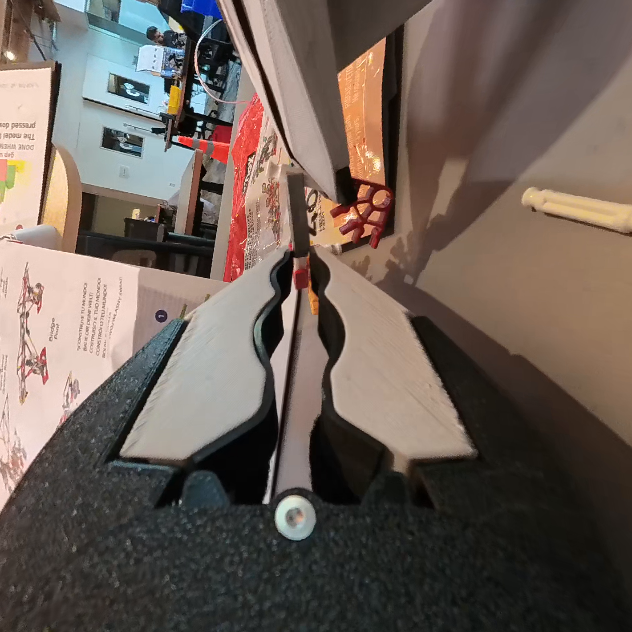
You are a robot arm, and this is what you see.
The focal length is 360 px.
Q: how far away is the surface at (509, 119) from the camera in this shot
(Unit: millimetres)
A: 118 mm
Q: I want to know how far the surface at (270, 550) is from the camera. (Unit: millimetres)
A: 51 mm
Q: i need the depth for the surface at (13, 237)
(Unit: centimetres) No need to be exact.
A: 20 cm
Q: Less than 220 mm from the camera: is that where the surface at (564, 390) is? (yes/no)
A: Yes
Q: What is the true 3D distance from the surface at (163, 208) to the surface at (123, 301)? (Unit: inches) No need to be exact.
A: 157 in
